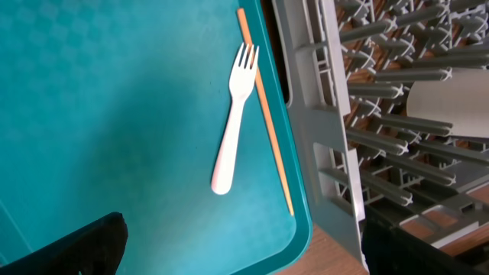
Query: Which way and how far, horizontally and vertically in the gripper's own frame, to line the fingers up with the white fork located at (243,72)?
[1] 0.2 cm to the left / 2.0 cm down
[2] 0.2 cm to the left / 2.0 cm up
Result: [2]
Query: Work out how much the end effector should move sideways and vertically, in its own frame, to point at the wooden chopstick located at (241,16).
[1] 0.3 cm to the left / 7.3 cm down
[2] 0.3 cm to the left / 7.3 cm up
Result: [2]
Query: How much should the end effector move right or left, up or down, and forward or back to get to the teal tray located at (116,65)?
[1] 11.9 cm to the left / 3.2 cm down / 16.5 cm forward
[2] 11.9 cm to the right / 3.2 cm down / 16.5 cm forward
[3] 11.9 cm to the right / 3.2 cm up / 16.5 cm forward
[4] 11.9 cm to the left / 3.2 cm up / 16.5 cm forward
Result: [4]
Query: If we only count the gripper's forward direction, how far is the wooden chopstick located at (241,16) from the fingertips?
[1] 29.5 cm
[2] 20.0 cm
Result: [2]
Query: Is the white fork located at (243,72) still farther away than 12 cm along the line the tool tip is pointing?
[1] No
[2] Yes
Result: [2]
